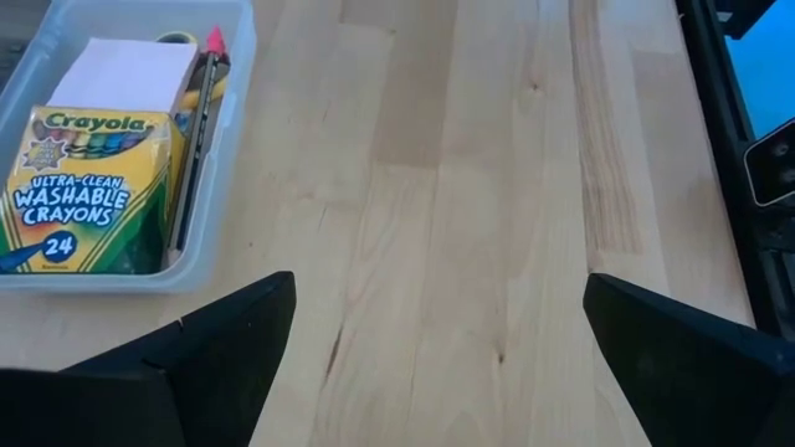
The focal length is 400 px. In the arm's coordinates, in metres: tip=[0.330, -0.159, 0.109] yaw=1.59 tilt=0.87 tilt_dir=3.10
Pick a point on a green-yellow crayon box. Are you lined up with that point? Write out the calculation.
Green-yellow crayon box: at (90, 194)
Where the gripper would land if lowered vertically: (406, 374)
Gap right in the image ≈ -0.169 m
Gap up in the image ≈ 0.082 m
Image right, in the arm's axes = (cos(yaw), sin(yaw)) = (cos(1.59), sin(1.59)) = (-0.019, 1.000)
Image up, in the arm's axes = (-sin(yaw), cos(yaw)) = (-1.000, -0.019)
Move = gap right × image right + gap up × image up = -0.169 × (-0.019, 1.000) + 0.082 × (-1.000, -0.019) = (-0.079, -0.171) m
Target = tip + move = (0.330, -0.159) + (-0.079, -0.171) = (0.251, -0.330) m
Distance to move = √((-0.079)² + (-0.171)²) = 0.188 m
Lined up (within 0.02 m)? 0.188 ≥ 0.02, so no
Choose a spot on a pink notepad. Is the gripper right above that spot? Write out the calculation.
Pink notepad: at (128, 75)
Where the gripper would land if lowered vertically: (406, 374)
Gap right in the image ≈ -0.188 m
Gap up in the image ≈ 0.187 m
Image right, in the arm's axes = (cos(yaw), sin(yaw)) = (cos(1.59), sin(1.59)) = (-0.019, 1.000)
Image up, in the arm's axes = (-sin(yaw), cos(yaw)) = (-1.000, -0.019)
Move = gap right × image right + gap up × image up = -0.188 × (-0.019, 1.000) + 0.187 × (-1.000, -0.019) = (-0.183, -0.192) m
Target = tip + move = (0.330, -0.159) + (-0.183, -0.192) = (0.147, -0.351) m
Distance to move = √((-0.183)² + (-0.192)²) = 0.265 m
Lined up (within 0.02 m)? 0.265 ≥ 0.02, so no
